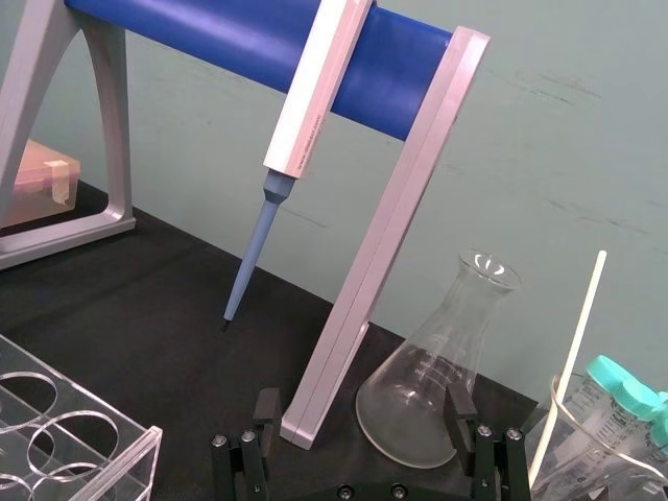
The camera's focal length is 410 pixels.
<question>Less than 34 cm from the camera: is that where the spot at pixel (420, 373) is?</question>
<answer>Yes</answer>
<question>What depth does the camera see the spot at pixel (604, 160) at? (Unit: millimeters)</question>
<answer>548 mm</answer>
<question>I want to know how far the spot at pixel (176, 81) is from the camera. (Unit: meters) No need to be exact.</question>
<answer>0.72 m</answer>
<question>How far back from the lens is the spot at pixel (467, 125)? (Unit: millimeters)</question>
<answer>591 mm</answer>
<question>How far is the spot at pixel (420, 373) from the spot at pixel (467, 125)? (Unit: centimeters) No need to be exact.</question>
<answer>44 cm</answer>
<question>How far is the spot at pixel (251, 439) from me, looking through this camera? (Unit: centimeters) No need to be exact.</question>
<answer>15 cm</answer>
